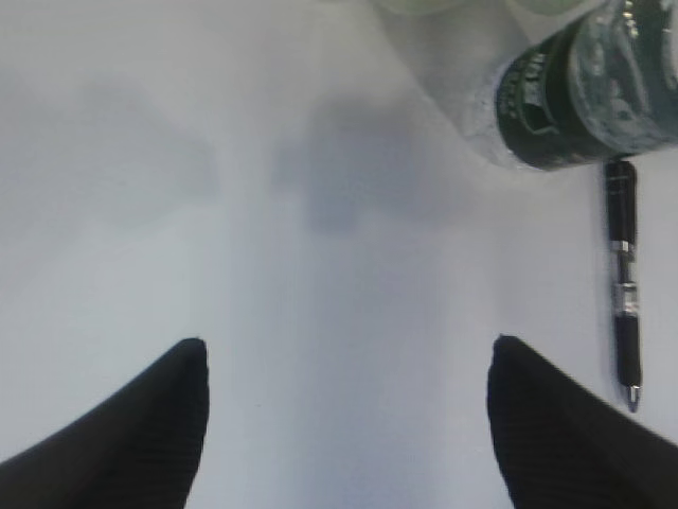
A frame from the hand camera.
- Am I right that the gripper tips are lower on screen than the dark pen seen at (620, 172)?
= yes
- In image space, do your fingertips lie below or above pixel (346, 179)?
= below
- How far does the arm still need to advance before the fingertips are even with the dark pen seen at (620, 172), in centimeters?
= 17.3
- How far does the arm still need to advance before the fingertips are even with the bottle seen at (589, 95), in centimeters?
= 8.2
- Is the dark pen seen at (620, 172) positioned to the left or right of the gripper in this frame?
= right
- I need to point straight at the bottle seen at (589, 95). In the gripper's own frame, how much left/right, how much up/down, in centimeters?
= right by 8.1 and up by 5.4
